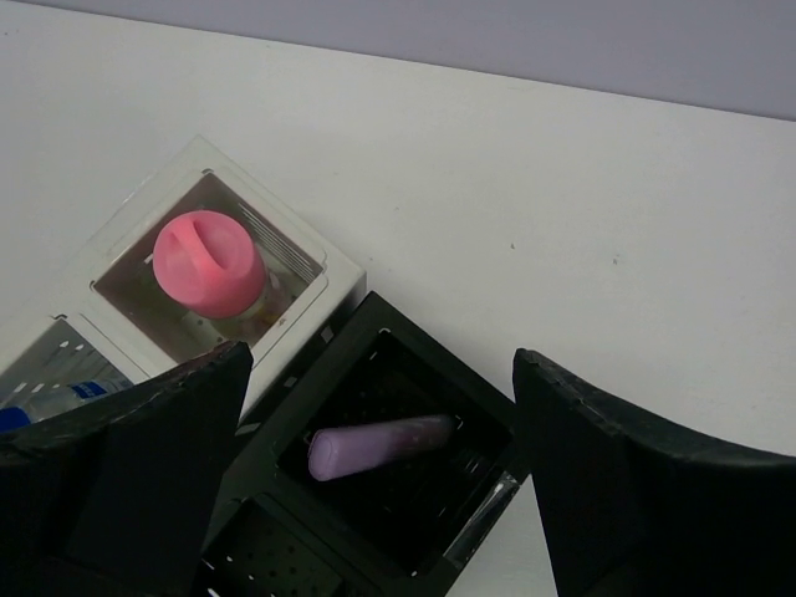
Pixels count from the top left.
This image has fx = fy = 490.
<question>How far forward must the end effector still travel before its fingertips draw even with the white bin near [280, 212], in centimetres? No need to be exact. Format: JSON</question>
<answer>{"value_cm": 10}</answer>
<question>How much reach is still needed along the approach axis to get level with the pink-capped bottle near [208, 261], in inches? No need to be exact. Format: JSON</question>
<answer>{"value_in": 2}</answer>
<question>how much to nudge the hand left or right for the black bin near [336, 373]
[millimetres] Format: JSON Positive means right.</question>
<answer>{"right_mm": -21}</answer>
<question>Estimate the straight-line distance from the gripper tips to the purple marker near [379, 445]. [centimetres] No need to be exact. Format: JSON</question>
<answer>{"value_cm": 11}</answer>
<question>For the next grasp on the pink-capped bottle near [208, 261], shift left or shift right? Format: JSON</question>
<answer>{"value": "left"}</answer>
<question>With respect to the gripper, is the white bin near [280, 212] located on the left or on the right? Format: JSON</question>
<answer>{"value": "left"}</answer>
